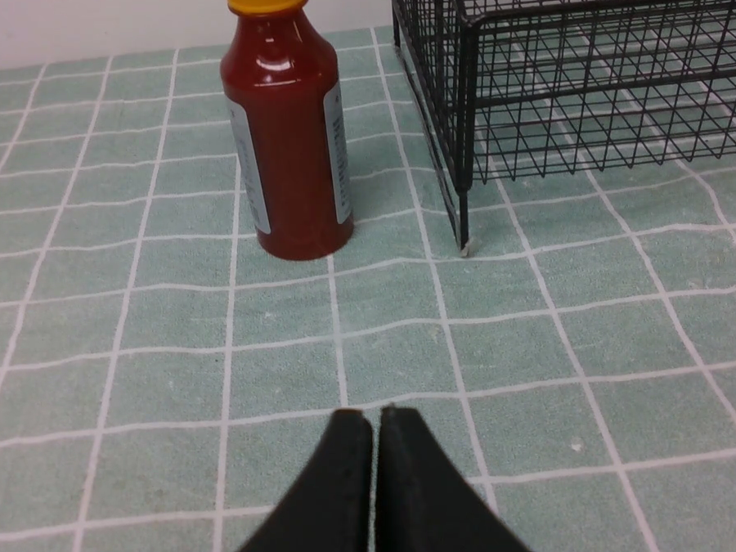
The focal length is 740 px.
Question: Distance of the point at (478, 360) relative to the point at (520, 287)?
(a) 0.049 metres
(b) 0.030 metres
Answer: (a) 0.049 metres

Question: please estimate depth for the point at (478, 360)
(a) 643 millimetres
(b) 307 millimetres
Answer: (b) 307 millimetres

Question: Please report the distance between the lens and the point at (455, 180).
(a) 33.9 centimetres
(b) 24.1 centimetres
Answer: (a) 33.9 centimetres

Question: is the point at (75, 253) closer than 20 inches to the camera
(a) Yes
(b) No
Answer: (a) Yes

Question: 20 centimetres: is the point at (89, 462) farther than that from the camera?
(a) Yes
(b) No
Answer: (a) Yes

